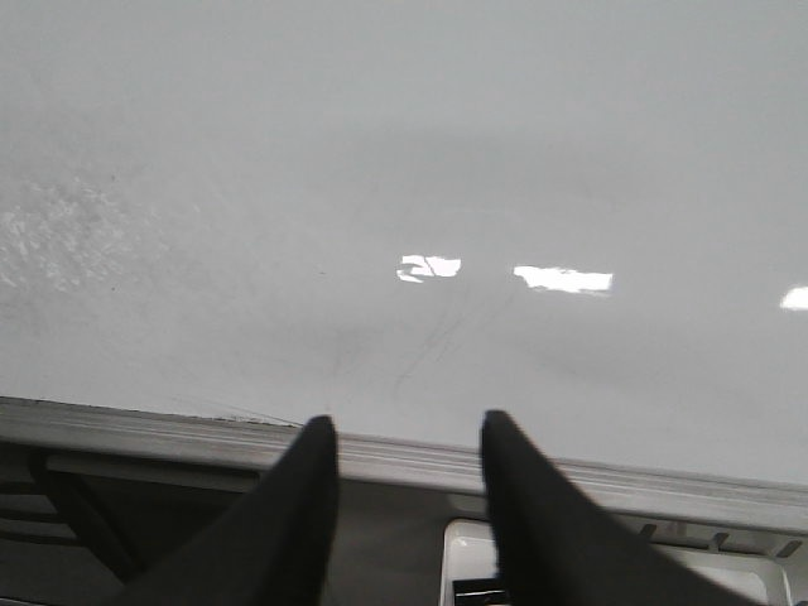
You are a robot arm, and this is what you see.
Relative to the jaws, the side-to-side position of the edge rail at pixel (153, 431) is 11.2cm left.
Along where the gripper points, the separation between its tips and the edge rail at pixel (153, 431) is 14.0cm.
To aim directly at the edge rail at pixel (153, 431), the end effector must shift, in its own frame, down.
